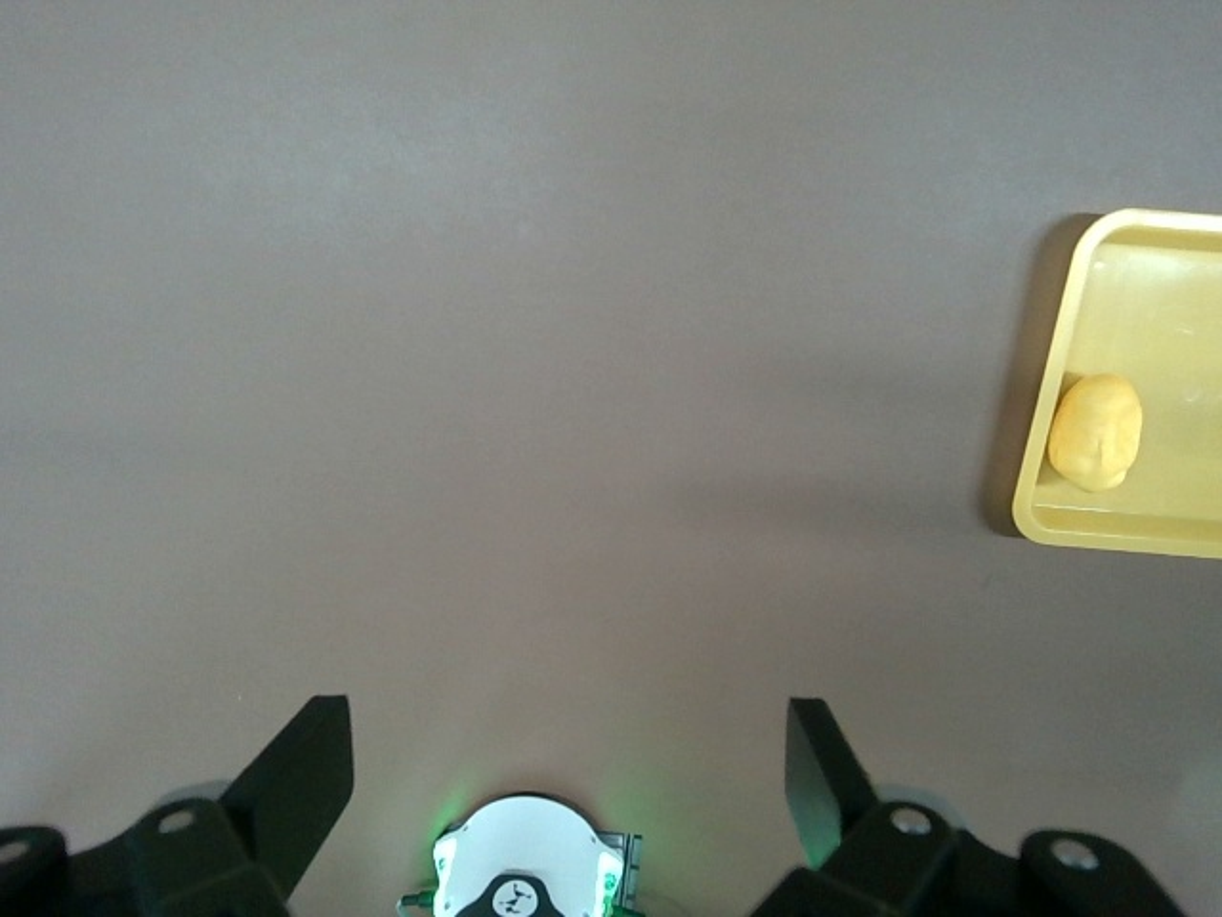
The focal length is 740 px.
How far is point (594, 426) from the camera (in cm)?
61.6
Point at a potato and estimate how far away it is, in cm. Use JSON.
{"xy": [1096, 425], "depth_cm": 55.9}
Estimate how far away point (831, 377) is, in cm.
59.6
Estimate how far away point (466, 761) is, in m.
0.711
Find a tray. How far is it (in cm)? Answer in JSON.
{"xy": [1138, 316], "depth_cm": 58.0}
